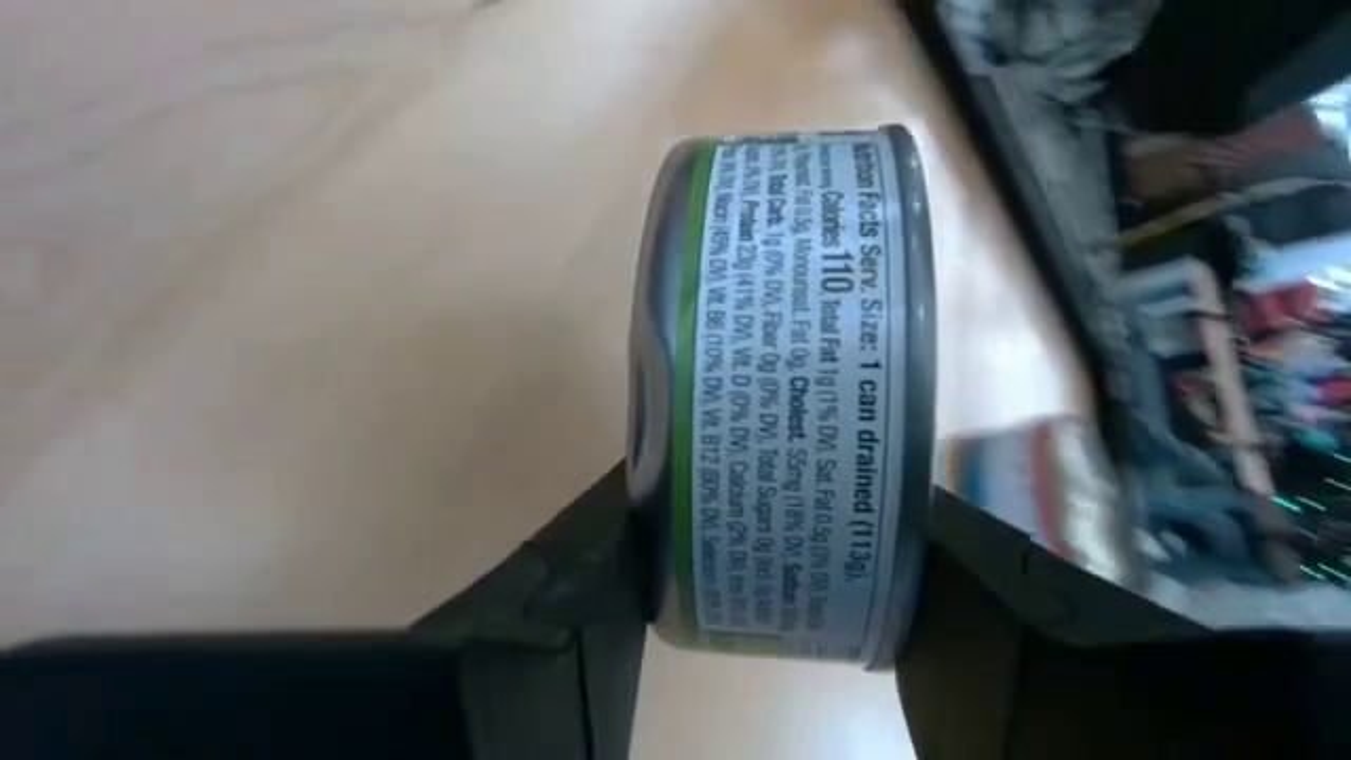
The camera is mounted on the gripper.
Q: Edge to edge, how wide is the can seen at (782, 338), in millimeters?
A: 36 mm
